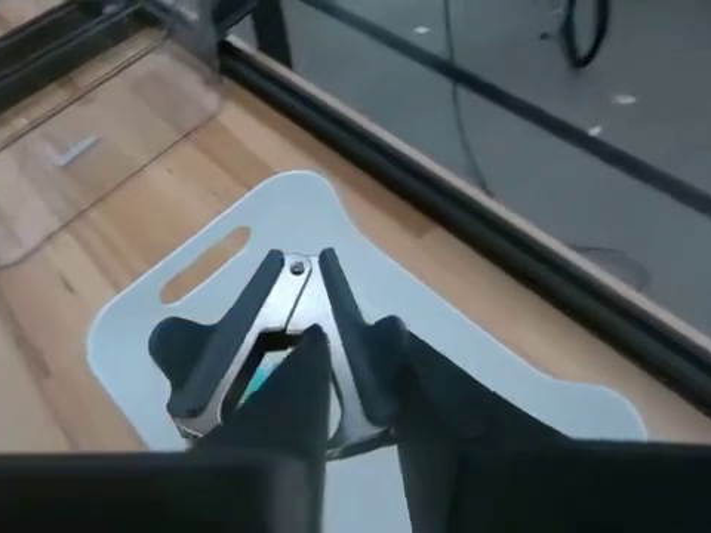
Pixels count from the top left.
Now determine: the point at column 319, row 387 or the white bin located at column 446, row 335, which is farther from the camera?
the white bin located at column 446, row 335
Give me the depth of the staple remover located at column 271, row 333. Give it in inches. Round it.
around 5 inches
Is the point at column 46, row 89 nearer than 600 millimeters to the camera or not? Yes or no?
yes
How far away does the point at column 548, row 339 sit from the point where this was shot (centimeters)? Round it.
around 28 centimeters
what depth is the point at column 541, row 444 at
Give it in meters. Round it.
around 0.05 meters
